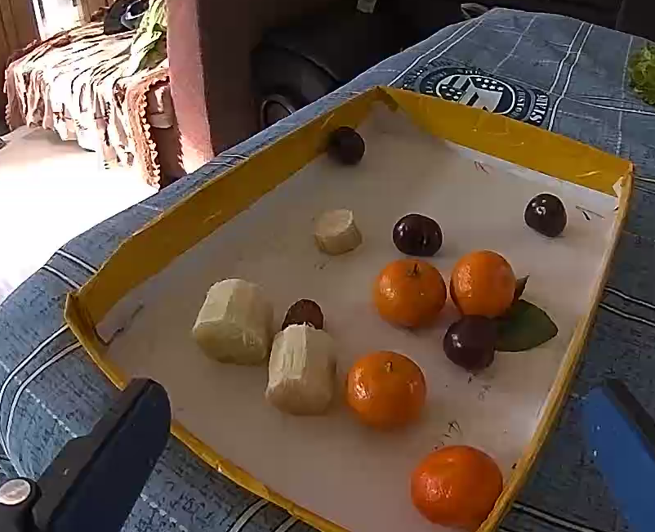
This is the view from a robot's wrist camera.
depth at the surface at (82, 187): 181.8 cm
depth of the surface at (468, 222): 33.0 cm
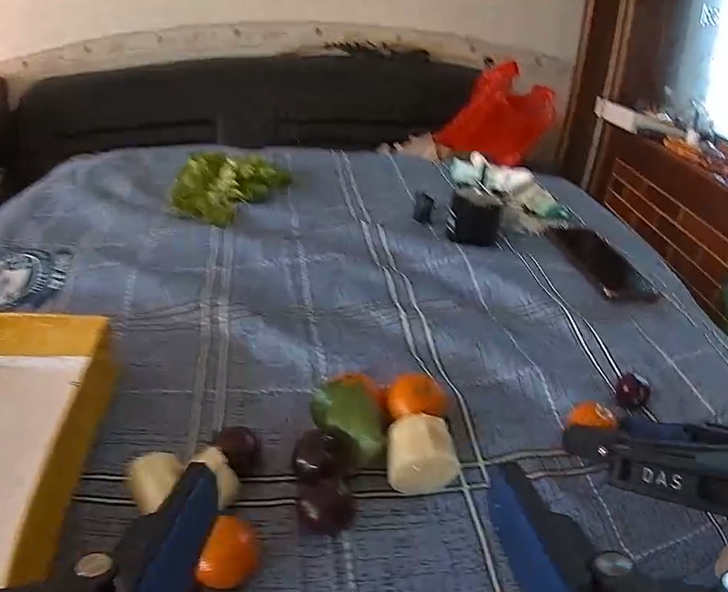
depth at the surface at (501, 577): 19.1 cm
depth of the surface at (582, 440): 23.3 cm
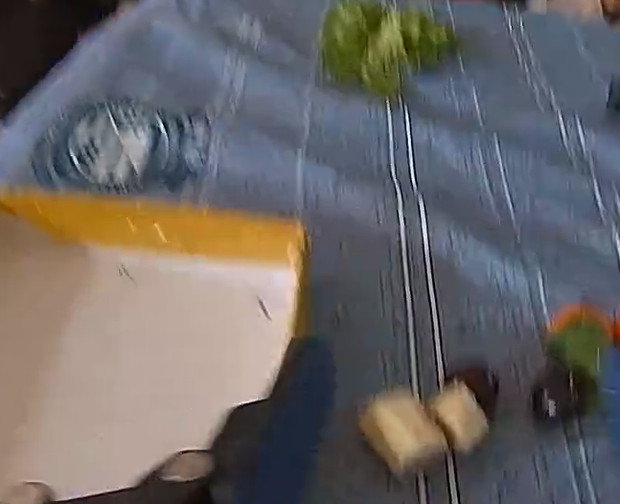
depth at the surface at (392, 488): 26.1 cm
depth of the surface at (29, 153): 44.4 cm
